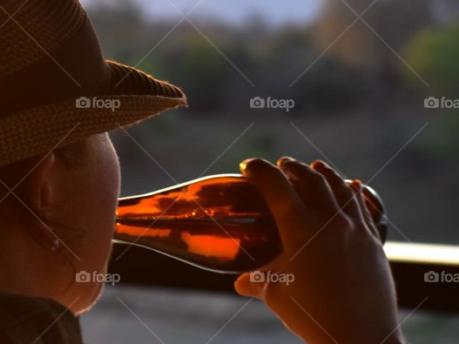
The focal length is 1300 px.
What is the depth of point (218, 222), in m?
0.963
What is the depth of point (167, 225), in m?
1.003
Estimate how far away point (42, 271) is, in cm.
75.8
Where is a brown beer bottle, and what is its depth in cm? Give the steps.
Position in the image: (212, 224)
Edge pixels: (116, 221), (385, 224)
Size in the image = sqrt((385 - 116)^2 + (224 - 221)^2) = 269 px
Actual size: about 20.4 cm
Depth = focal length * actual size / size in the image = 1300 * 20.4 / 269 = 98.6 cm
